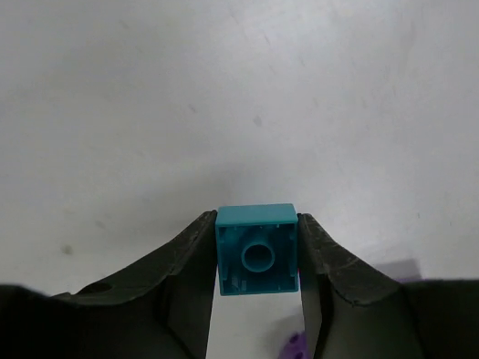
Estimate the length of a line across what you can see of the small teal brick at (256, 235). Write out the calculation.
Actual size ~ 3.4 cm
Endpoints: (255, 205), (259, 292)
Size in pixels = sqrt((259 - 255)**2 + (292 - 205)**2) = 87 px
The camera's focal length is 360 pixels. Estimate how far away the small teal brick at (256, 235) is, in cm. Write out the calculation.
Distance = focal length * actual size / size in pixels = 360 * 3.4 / 87 = 14.1 cm
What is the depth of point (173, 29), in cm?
18.5
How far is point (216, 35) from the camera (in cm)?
18.7
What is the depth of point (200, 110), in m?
0.194
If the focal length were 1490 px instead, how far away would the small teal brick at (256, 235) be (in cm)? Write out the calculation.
Distance = focal length * actual size / size in pixels = 1490 * 3.4 / 87 = 58.2 cm
